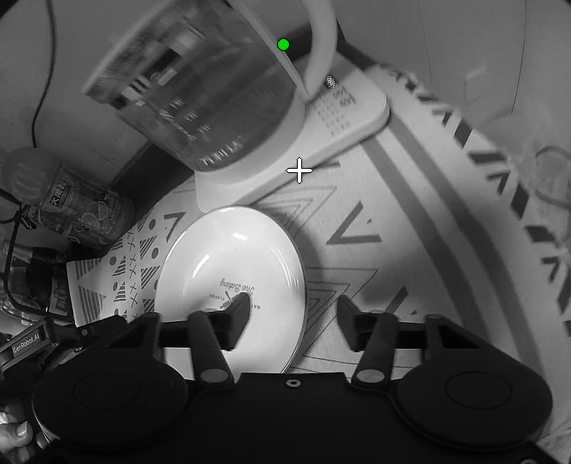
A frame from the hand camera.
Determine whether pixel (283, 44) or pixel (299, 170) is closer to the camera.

pixel (299, 170)

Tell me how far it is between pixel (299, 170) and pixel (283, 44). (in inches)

8.5 inches

